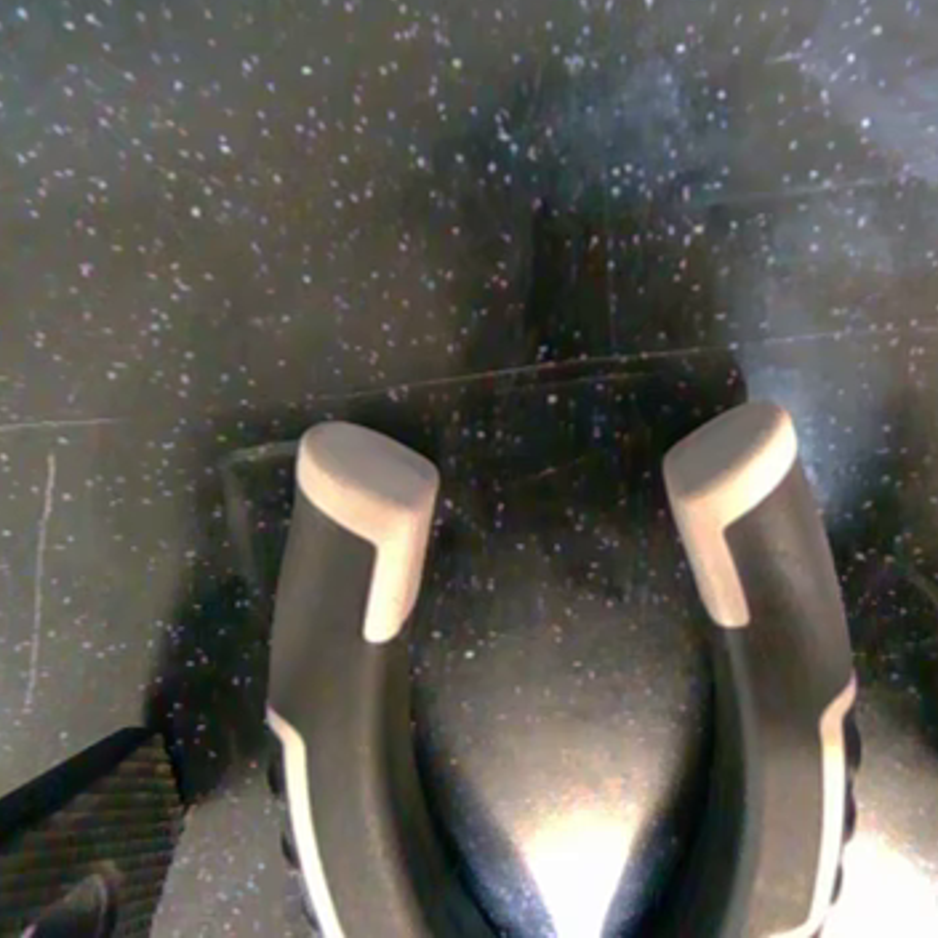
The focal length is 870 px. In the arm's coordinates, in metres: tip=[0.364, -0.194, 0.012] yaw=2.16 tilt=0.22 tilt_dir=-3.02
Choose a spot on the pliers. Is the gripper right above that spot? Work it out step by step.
Pliers: at (345, 616)
Going straight down, the gripper lands at: (561, 768)
Gap right in the image: about -0.020 m
Gap up in the image: about 0.026 m
Image right, in the arm's axes = (cos(yaw), sin(yaw)) = (cos(2.16), sin(2.16)) = (-0.556, 0.831)
Image up, in the arm's axes = (-sin(yaw), cos(yaw)) = (-0.831, -0.556)
Move = gap right * image right + gap up * image up = -0.020 * (-0.556, 0.831) + 0.026 * (-0.831, -0.556) = (-0.010, -0.031) m
Target = tip + move = (0.364, -0.194) + (-0.010, -0.031) = (0.354, -0.225) m
Distance to move = sqrt((-0.010)^2 + (-0.031)^2) = 0.033 m
Lined up (within 0.02 m)? 0.033 >= 0.02, so no
